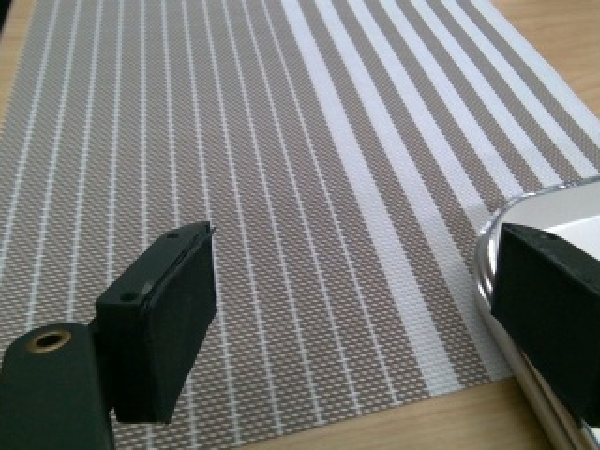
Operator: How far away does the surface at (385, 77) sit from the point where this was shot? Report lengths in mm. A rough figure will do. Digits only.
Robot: 228
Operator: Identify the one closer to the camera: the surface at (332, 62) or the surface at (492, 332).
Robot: surface at (492, 332)
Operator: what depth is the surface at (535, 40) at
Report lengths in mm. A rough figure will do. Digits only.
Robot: 261
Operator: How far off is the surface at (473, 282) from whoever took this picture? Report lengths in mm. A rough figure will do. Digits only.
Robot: 144
